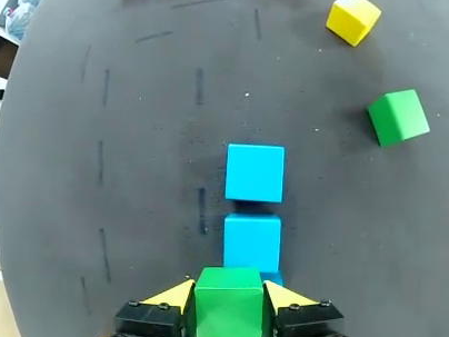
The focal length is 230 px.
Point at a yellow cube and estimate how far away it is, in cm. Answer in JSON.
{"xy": [355, 15], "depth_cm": 10.9}
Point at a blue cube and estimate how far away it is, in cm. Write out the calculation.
Location: (256, 167)
Opposite edges: (227, 171), (283, 174)
Span in pixels = √((283 - 227)² + (174 - 171)²) = 56 px
Real span ≈ 2.9 cm
Distance = focal length · real span / span in pixels = 230 · 2.9 / 56 = 11.9 cm
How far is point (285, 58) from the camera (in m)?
0.15
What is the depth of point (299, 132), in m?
0.15
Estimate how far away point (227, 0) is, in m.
0.15
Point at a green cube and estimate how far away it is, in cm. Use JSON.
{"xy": [397, 115], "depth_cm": 10.9}
